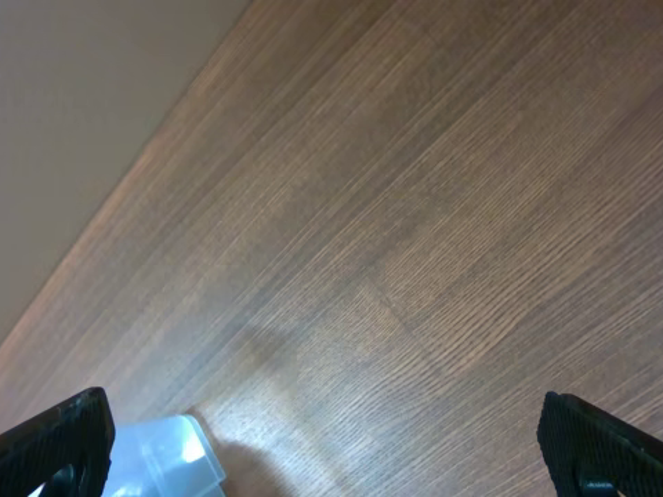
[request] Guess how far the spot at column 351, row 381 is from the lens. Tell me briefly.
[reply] It's roughly 35.4 centimetres from the lens.
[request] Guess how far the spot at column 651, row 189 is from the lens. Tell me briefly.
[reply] It's roughly 28.1 centimetres from the lens.
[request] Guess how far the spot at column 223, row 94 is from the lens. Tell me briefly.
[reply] It's roughly 45.2 centimetres from the lens.
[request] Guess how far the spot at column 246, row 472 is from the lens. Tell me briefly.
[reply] It's roughly 38.6 centimetres from the lens.
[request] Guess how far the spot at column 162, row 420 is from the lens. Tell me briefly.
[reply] It's roughly 43.4 centimetres from the lens.
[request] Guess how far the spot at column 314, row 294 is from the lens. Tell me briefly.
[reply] It's roughly 37.9 centimetres from the lens.
